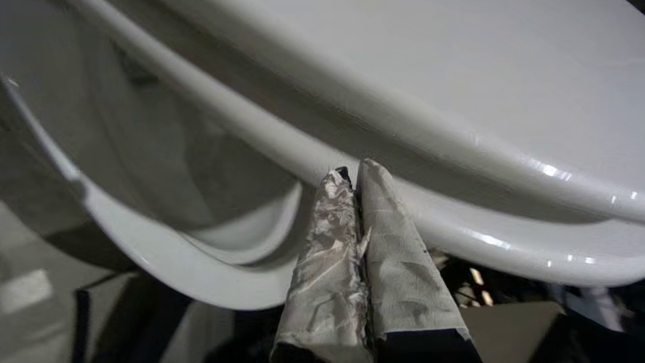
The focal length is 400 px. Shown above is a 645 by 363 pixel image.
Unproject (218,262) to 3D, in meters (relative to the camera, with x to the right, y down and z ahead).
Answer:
(-0.111, 0.088, 0.425)

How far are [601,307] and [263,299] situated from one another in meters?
0.504

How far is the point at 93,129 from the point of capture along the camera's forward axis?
353 mm

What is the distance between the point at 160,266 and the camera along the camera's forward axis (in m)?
0.378

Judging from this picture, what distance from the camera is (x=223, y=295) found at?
1.373 ft

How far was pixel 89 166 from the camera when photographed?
1.117 feet

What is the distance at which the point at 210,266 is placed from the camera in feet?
1.367

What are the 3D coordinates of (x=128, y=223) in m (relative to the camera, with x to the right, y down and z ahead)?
(-0.177, 0.038, 0.359)

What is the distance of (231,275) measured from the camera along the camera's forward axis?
430 mm

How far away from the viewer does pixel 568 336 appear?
1.201 ft

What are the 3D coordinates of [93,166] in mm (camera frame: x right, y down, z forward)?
(-199, -13, 343)

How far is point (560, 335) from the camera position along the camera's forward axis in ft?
1.200

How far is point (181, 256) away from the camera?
0.395 m
